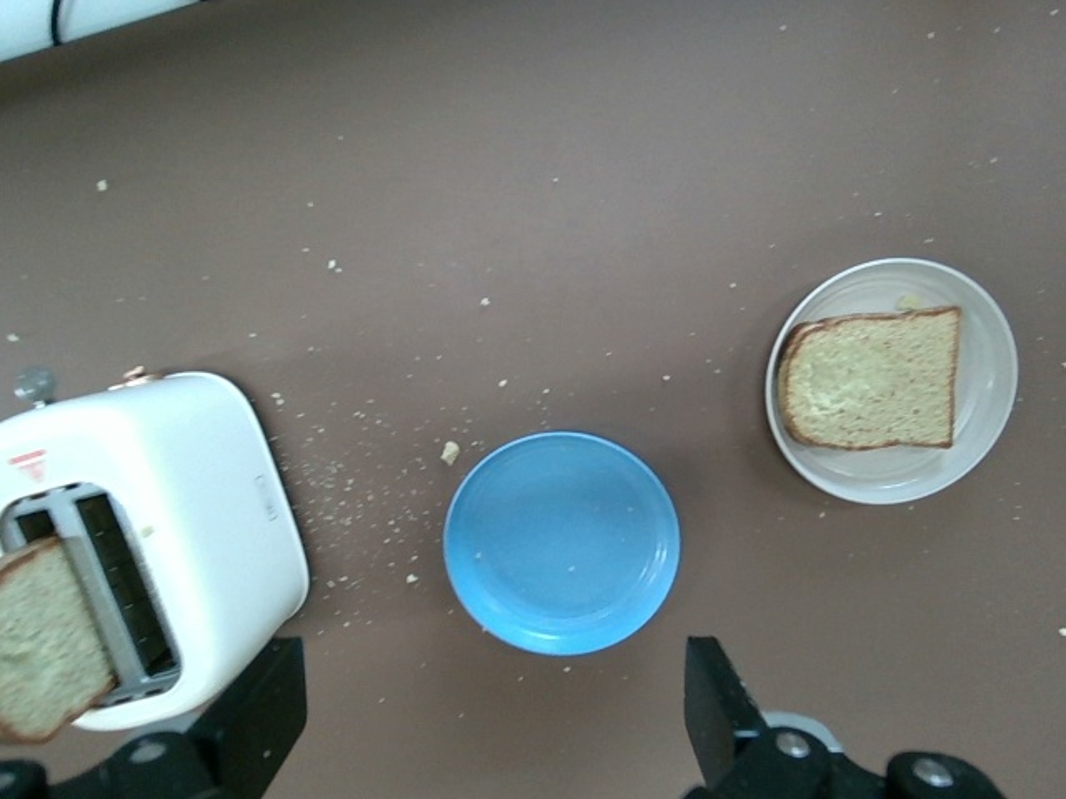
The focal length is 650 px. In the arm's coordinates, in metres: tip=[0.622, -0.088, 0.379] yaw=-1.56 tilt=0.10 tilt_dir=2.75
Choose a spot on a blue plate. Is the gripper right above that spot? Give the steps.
Blue plate: at (560, 528)
Going straight down, the gripper lands at: (545, 396)
Error right in the image ≈ 0.011 m
Error up in the image ≈ -0.115 m
Image right, in the arm's axes = (cos(yaw), sin(yaw)) = (cos(-1.56), sin(-1.56)) = (0.011, -1.000)
Image up, in the arm's axes = (-sin(yaw), cos(yaw)) = (1.000, 0.011)
Move = error right × image right + error up × image up = 0.011 × (0.011, -1.000) + (-0.115) × (1.000, 0.011) = (-0.115, -0.012) m
Goal = tip + move = (0.622, -0.088) + (-0.115, -0.012) = (0.507, -0.100) m
Length of the move = √((-0.115)² + (-0.012)²) = 0.116 m
Lined up (within 0.02 m)? 0.116 ≥ 0.02, so no
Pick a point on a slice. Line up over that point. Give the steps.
Slice: at (863, 378)
Going straight down, the gripper lands at: (545, 396)
Error right in the image ≈ 0.255 m
Error up in the image ≈ 0.013 m
Image right, in the arm's axes = (cos(yaw), sin(yaw)) = (cos(-1.56), sin(-1.56)) = (0.011, -1.000)
Image up, in the arm's axes = (-sin(yaw), cos(yaw)) = (1.000, 0.011)
Move = error right × image right + error up × image up = 0.255 × (0.011, -1.000) + 0.013 × (1.000, 0.011) = (0.016, -0.255) m
Goal = tip + move = (0.622, -0.088) + (0.016, -0.255) = (0.638, -0.343) m
Length of the move = √(0.016² + (-0.255)²) = 0.256 m
Lined up before the move (within 0.02 m)? 0.256 ≥ 0.02, so no
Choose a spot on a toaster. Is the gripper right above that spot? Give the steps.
Toaster: at (154, 478)
Going straight down, the gripper lands at: (545, 396)
Error right in the image ≈ -0.244 m
Error up in the image ≈ -0.022 m
Image right, in the arm's axes = (cos(yaw), sin(yaw)) = (cos(-1.56), sin(-1.56)) = (0.011, -1.000)
Image up, in the arm's axes = (-sin(yaw), cos(yaw)) = (1.000, 0.011)
Move = error right × image right + error up × image up = -0.244 × (0.011, -1.000) + (-0.022) × (1.000, 0.011) = (-0.025, 0.244) m
Goal = tip + move = (0.622, -0.088) + (-0.025, 0.244) = (0.597, 0.156) m
Length of the move = √((-0.025)² + 0.244²) = 0.245 m
Lined up (within 0.02 m)? 0.245 ≥ 0.02, so no
